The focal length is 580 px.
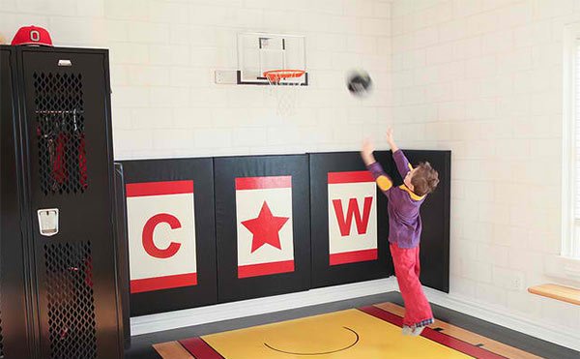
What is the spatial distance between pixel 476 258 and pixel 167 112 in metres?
2.98

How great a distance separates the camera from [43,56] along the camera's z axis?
10.7 feet

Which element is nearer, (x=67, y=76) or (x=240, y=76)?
(x=67, y=76)

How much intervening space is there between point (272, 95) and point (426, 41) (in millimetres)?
1583

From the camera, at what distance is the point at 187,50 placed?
5.06m

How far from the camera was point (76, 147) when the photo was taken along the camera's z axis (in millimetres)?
3393

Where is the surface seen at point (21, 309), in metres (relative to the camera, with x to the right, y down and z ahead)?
(-1.52, 0.74, 3.30)

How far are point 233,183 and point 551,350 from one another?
2.85 metres

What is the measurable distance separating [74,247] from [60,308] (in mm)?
364

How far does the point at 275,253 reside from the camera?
5391 millimetres

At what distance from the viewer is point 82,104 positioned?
3.38 meters

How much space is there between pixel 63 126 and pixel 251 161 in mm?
2147

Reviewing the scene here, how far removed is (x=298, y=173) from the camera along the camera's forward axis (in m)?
5.49

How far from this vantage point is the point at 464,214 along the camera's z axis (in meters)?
5.25

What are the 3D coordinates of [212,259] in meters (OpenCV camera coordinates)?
(-0.68, 0.70, 5.11)

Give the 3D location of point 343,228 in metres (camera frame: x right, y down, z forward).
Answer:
(0.53, 0.48, 5.71)

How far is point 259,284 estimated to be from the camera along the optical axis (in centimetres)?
533

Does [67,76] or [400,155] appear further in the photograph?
[400,155]

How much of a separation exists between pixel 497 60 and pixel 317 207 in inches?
81.3

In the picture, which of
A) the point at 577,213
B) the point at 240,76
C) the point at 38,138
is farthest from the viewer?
the point at 240,76

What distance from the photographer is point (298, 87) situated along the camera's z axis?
5.57 m

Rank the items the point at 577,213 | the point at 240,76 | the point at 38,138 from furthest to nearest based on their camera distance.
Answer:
the point at 240,76 > the point at 577,213 > the point at 38,138

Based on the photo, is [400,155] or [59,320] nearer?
[59,320]
